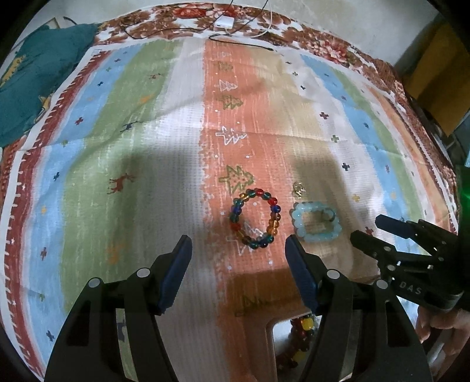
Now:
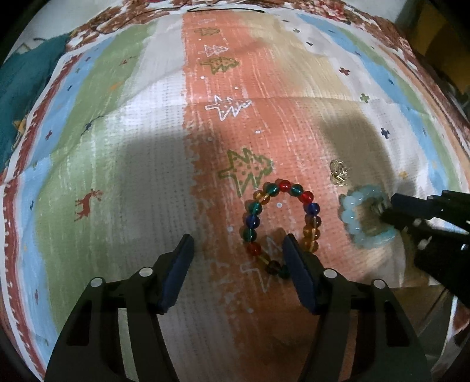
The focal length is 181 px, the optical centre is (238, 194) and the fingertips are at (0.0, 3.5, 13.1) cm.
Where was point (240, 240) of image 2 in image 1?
[228, 220]
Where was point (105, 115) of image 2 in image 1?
[143, 122]
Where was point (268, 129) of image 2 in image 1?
[255, 155]
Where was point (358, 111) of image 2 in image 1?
[325, 149]
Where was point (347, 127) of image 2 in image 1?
[312, 160]
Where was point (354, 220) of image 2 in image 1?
[300, 219]
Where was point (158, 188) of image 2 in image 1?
[178, 181]
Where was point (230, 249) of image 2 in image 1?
[221, 225]
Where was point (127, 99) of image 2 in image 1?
[160, 114]
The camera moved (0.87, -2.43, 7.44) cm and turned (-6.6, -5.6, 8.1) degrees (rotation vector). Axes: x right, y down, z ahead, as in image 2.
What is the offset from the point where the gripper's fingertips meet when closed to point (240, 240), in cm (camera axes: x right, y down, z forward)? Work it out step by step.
Match in image 1: (228, 220)
Lens distortion: small
With the camera's turn undone = (228, 220) rotated by (6.6, 5.6, -8.1) degrees = (248, 199)
Shift in y = 199 - 240 = -41 px
Pixels from centre = 199 - 194 = 5 px
Depth = (focal length · move down - pixels from centre · move ahead) / shift = (181 · (-2.43) - 5 · 7.44) / (-41) = (-439.83 - 37.2) / (-41) = -477.03 / (-41) = 11.6 cm
Right of the camera ≈ 0.2 cm
Down from the camera ≈ 3.1 cm
Offset = (right, down, depth) - fingertips = (0.2, 3.1, 11.6) - (0.0, 3.5, 13.1) = (0.2, -0.4, -1.5) cm
Between the fingers? yes
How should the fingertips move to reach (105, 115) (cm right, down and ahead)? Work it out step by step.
Match in image 1: (143, 122)
Lens distortion: too large to triangulate
Depth by eye ≈ 13.0 cm
Right of the camera ≈ -13.1 cm
Down from the camera ≈ -7.7 cm
Offset = (right, down, depth) - fingertips = (-13.1, -7.7, 13.0) - (0.0, 3.5, 13.1) = (-13.1, -11.2, -0.1) cm
Between the fingers? no
